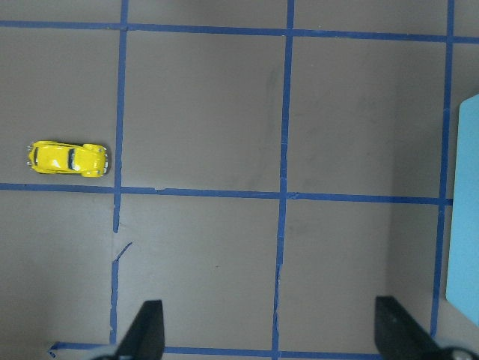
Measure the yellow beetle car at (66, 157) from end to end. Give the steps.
Actual size ≈ 11.3 cm
Endpoints: (28, 155), (107, 161)
Size in pixels = √((107 − 28)² + (161 − 155)²) = 79 px
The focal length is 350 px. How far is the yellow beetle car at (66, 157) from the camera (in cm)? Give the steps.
Distance = focal length × actual size ÷ size in pixels = 350 × 11.3 ÷ 79 = 50.1 cm
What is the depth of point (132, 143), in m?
0.51
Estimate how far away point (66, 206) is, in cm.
51.7
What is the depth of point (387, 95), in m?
0.51
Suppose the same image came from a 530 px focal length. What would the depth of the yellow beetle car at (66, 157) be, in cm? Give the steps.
Distance = focal length × actual size ÷ size in pixels = 530 × 11.3 ÷ 79 = 75.8 cm
